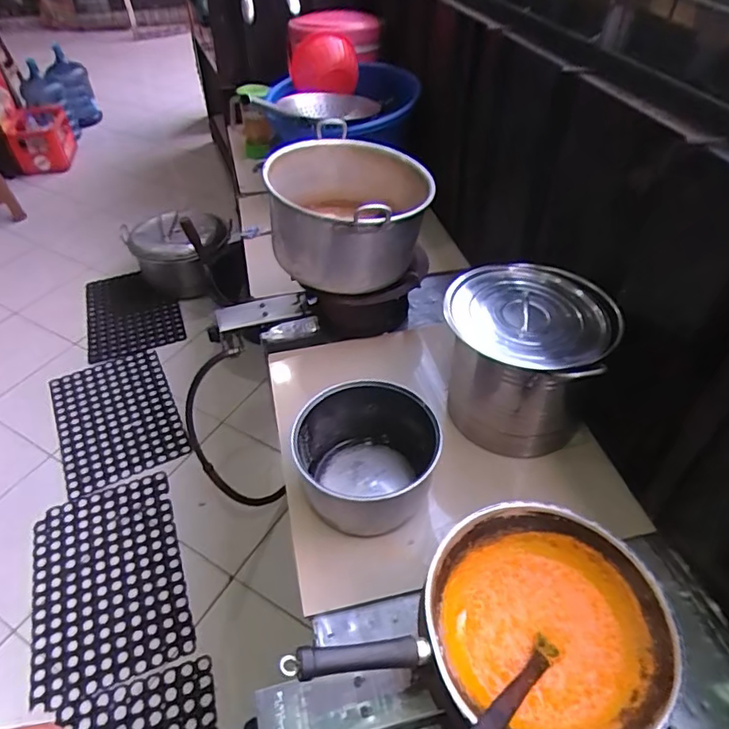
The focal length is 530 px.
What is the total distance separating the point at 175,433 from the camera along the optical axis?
1.966 metres

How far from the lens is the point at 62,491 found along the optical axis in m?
1.790

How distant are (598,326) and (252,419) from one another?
4.664 feet

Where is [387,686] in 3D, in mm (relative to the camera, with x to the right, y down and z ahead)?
(31, 425, 702)

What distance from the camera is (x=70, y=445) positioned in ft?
6.415

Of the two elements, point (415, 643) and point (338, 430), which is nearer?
point (415, 643)

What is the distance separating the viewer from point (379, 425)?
1035 millimetres

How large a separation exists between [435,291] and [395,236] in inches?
17.21

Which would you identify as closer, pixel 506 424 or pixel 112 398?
pixel 506 424

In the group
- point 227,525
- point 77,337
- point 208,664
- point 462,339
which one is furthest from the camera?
point 77,337

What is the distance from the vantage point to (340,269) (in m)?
1.119

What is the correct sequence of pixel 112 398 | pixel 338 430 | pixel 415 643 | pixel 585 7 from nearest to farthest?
pixel 415 643 < pixel 338 430 < pixel 585 7 < pixel 112 398

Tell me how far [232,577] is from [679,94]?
1.510 metres

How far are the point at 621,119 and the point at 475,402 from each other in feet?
1.785

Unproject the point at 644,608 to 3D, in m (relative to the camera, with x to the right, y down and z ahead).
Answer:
(0.346, 0.301, 0.657)

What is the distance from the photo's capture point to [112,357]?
7.448 feet

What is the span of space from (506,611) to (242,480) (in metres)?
1.220

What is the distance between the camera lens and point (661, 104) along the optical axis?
740 millimetres

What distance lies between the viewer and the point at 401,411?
39.71 inches

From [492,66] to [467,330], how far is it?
0.640m

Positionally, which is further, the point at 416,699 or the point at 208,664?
the point at 208,664

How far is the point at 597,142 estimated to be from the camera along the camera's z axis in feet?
3.141

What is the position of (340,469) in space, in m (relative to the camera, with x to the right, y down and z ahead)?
(-0.046, 0.199, 1.010)
